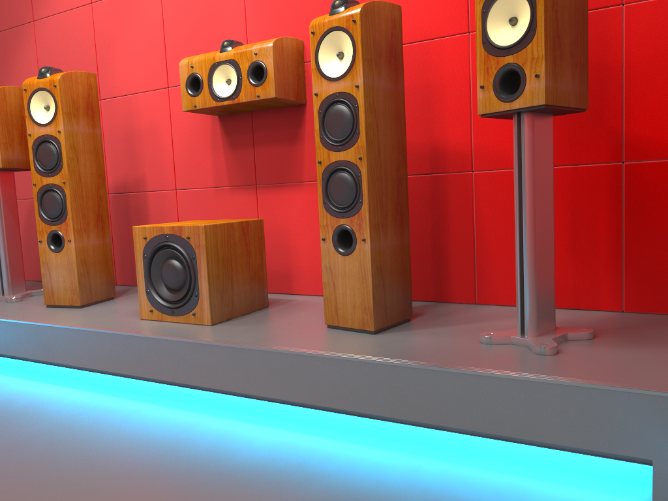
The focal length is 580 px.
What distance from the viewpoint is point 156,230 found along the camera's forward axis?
6.99ft

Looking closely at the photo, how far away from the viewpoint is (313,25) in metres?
1.83

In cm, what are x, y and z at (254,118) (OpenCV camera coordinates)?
(-36, -59, 260)

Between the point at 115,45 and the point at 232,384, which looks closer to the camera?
the point at 232,384

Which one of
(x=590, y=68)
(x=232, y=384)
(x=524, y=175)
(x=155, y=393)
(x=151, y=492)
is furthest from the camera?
(x=155, y=393)

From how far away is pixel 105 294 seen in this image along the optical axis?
105 inches

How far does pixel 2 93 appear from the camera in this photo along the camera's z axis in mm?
2744

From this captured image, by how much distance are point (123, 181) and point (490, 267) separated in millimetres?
1975

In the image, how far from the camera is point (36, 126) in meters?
2.50

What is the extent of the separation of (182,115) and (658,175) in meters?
2.06

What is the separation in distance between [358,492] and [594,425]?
554 mm

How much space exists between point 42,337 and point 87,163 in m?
0.80

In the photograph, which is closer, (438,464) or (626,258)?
(438,464)

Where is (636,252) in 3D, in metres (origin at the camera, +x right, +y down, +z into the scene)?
(1.00, 0.01, 1.91)

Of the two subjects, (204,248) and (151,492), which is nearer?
(151,492)

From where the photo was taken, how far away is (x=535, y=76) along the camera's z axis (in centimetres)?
145

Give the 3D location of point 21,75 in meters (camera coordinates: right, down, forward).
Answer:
(-1.83, -1.03, 3.39)

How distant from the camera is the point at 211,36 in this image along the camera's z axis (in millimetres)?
2672

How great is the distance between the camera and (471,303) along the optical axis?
2.20 metres

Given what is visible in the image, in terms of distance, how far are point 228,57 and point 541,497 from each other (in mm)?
1925

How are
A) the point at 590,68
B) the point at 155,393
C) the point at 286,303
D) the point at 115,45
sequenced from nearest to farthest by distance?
the point at 590,68
the point at 155,393
the point at 286,303
the point at 115,45

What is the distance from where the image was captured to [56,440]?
1.74 meters

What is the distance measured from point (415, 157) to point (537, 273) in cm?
82
